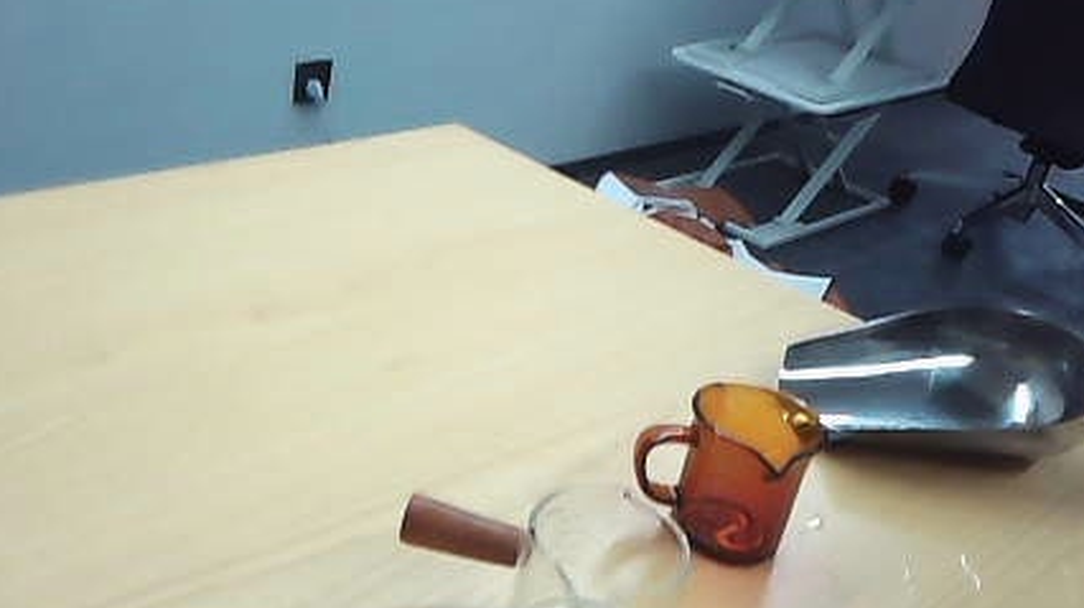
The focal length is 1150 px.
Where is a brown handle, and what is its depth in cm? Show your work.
Position in the image: (436, 525)
Edge pixels: (403, 515), (521, 554)
Apparent span = sqrt((521 - 403)^2 + (554 - 515)^2) = 124 px
Physical span ≈ 4.6 cm
Depth = focal length * physical span / apparent span = 1150 * 4.6 / 124 = 42.7 cm
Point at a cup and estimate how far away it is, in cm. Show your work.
Position in the image: (754, 441)
Edge pixels: (647, 429), (795, 496)
Apparent span = sqrt((795 - 647)^2 + (496 - 429)^2) = 162 px
Physical span ≈ 6.8 cm
Depth = focal length * physical span / apparent span = 1150 * 6.8 / 162 = 48.3 cm
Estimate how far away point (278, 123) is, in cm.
223.8
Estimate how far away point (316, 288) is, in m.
0.667
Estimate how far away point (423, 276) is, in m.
0.705
